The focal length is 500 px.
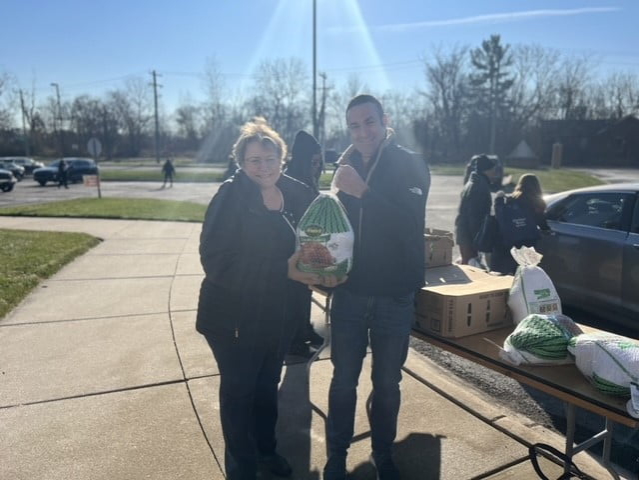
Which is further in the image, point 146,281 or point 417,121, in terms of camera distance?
point 417,121

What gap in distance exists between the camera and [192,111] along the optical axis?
78.9 m

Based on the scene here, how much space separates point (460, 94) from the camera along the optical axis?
229ft

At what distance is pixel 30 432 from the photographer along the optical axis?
121 inches

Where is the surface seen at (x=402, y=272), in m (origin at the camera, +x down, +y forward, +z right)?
(0.16, 2.39, 0.40)

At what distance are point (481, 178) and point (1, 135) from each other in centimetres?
7522

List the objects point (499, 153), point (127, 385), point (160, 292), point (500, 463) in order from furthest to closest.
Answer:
point (499, 153) > point (160, 292) > point (127, 385) > point (500, 463)

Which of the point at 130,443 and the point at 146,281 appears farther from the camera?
the point at 146,281

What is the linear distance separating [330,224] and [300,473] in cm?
144

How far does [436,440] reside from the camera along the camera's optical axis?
3.06 metres

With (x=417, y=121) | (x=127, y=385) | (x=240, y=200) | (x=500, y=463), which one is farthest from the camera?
(x=417, y=121)

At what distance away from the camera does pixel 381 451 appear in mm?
2600

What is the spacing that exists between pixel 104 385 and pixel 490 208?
4595 millimetres

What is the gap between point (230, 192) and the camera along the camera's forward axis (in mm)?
2311

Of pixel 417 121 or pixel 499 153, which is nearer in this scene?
pixel 499 153

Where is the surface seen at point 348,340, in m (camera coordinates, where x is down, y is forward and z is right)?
(0.51, 2.51, 0.15)

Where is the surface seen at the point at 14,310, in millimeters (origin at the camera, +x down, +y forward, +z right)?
(771, 5453, -3343)

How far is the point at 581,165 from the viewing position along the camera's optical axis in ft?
179

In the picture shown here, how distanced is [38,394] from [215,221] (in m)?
2.31

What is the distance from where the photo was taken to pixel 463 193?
605 centimetres

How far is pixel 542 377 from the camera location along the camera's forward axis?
7.73ft

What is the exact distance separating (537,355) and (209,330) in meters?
1.61

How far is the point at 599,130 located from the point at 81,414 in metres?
67.8
